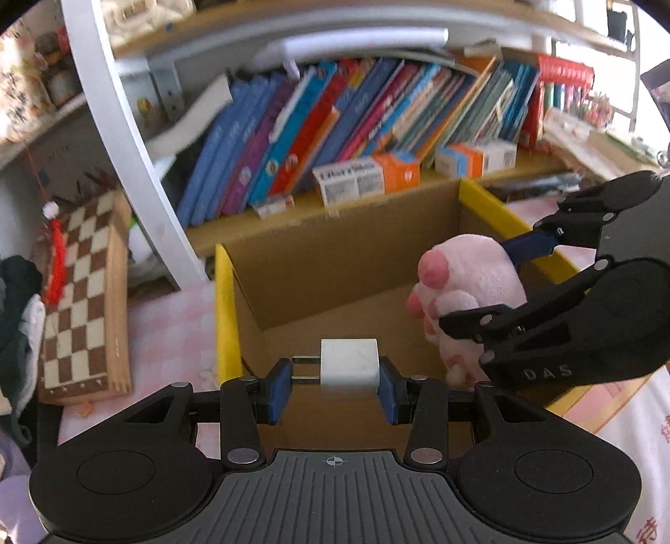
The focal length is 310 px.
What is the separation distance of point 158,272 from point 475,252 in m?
0.461

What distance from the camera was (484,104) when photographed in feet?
1.344

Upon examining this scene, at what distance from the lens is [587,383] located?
0.078 m

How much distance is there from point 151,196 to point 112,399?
238mm

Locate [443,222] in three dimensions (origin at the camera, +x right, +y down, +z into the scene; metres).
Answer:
(0.107, -0.066, 0.296)

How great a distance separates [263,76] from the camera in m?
0.335

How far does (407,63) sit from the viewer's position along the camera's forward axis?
0.349 metres

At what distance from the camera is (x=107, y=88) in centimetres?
20.8

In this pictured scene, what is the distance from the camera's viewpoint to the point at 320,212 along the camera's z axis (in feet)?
1.333

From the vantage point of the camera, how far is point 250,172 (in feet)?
1.331

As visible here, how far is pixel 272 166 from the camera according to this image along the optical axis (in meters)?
0.408

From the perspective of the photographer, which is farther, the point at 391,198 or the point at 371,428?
the point at 391,198

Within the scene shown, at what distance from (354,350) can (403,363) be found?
0.147 m

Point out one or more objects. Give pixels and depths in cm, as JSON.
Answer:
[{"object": "paw", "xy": [469, 293], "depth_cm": 17.0}, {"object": "wooden chessboard", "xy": [84, 301], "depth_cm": 27.7}, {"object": "open yellow cardboard box", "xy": [224, 301], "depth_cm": 20.5}, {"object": "white plug adapter", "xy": [350, 367], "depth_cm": 13.7}]

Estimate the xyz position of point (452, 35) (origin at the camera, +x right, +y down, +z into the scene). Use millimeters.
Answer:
(227, -495, 431)

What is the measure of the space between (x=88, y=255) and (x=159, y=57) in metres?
0.286

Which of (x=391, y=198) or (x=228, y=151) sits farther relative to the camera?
(x=228, y=151)

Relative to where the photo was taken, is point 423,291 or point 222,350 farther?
point 423,291
